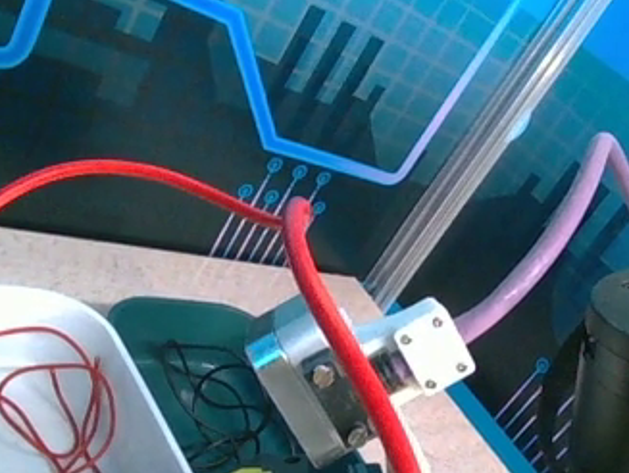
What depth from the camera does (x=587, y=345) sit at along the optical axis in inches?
7.74

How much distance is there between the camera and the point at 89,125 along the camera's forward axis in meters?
0.707

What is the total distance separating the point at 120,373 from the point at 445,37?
0.528 metres

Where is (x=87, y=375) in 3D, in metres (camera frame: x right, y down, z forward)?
(-0.162, 0.101, 0.555)

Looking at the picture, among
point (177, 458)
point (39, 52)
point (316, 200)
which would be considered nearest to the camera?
point (177, 458)

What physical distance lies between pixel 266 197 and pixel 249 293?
0.110 meters

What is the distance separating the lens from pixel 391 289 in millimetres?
1042

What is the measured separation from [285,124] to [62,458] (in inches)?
16.84

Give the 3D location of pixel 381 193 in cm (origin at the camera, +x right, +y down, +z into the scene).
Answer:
(8.7, -5.4, 95.8)

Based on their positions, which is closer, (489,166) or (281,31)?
(281,31)

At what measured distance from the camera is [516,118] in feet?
3.074

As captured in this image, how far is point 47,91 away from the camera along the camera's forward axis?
0.670 metres

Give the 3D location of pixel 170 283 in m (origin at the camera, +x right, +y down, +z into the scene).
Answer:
(-0.143, 0.049, 0.779)

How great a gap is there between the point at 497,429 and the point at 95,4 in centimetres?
63.5

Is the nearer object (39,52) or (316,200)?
(39,52)

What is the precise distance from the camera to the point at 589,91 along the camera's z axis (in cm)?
88.4

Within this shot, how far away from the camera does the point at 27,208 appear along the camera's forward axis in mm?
726

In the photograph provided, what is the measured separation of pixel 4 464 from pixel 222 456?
16.0 centimetres

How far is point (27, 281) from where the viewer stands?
2.195 ft

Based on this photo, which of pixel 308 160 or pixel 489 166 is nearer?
pixel 308 160

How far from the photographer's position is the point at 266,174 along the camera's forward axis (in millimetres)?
847

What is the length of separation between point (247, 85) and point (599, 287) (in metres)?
0.599

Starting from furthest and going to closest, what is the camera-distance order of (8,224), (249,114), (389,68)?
(389,68)
(249,114)
(8,224)
